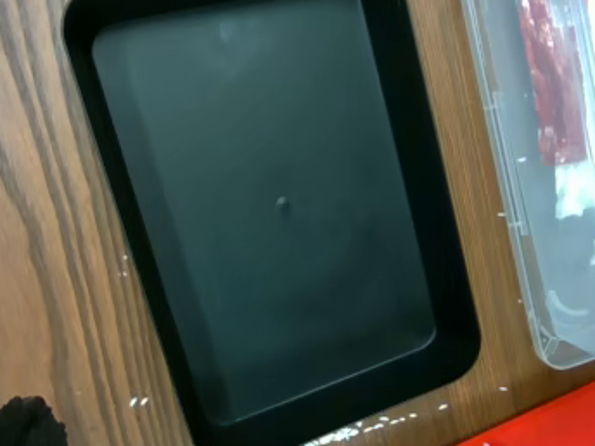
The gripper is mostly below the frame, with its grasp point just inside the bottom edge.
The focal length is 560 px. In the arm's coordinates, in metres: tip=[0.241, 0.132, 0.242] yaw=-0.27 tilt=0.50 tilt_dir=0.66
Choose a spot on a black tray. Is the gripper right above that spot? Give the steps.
Black tray: pixel (244, 57)
Going straight down, the gripper lands at: (196, 259)
Error right in the picture ≈ 0.029 m
Error up in the picture ≈ 0.122 m
Picture right, in the arm's axes = (cos(yaw), sin(yaw)) = (cos(-0.27), sin(-0.27)) = (0.964, -0.267)
Picture up, in the arm's axes = (-sin(yaw), cos(yaw)) = (0.267, 0.964)
Move = error right × picture right + error up × picture up = 0.029 × (0.964, -0.267) + 0.122 × (0.267, 0.964) = (0.061, 0.110) m
New position = tip + move = (0.241, 0.132) + (0.061, 0.110) = (0.302, 0.242) m
Distance to move = √(0.061² + 0.110²) = 0.126 m
Lined up (within 0.02 m)? 0.126 ≥ 0.02, so no
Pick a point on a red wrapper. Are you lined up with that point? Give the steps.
Red wrapper: pixel (535, 18)
Going straight down, the gripper lands at: (196, 259)
Error right in the picture ≈ 0.228 m
Error up in the picture ≈ 0.163 m
Picture right, in the arm's axes = (cos(yaw), sin(yaw)) = (cos(-0.27), sin(-0.27)) = (0.964, -0.267)
Picture up, in the arm's axes = (-sin(yaw), cos(yaw)) = (0.267, 0.964)
Move = error right × picture right + error up × picture up = 0.228 × (0.964, -0.267) + 0.163 × (0.267, 0.964) = (0.263, 0.096) m
New position = tip + move = (0.241, 0.132) + (0.263, 0.096) = (0.504, 0.228) m
Distance to move = √(0.263² + 0.096²) = 0.280 m
Lined up (within 0.02 m)? 0.280 ≥ 0.02, so no
